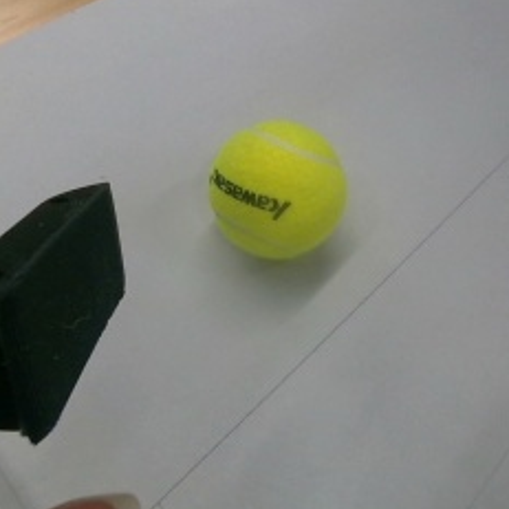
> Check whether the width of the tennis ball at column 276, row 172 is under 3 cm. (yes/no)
No.
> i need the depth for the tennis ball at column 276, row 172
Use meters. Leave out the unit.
0.204
